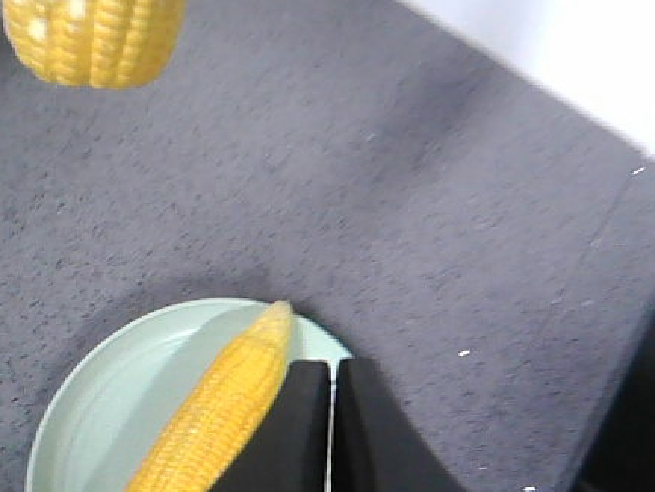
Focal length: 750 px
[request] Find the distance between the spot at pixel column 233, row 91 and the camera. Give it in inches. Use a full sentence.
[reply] In this image, the depth of the spot at pixel column 233, row 91 is roughly 21.9 in.
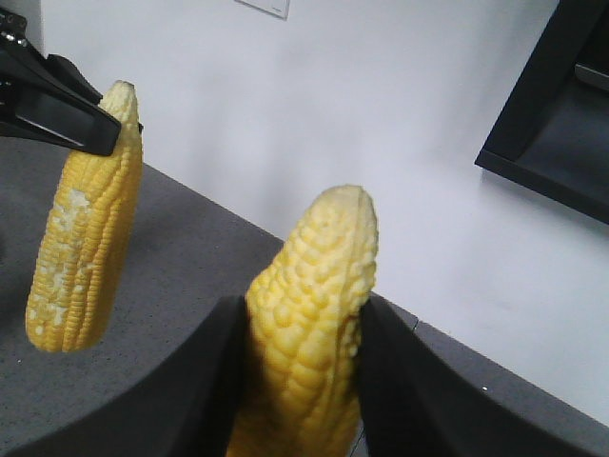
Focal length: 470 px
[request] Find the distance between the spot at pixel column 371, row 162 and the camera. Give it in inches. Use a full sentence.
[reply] In this image, the depth of the spot at pixel column 371, row 162 is roughly 25.7 in.
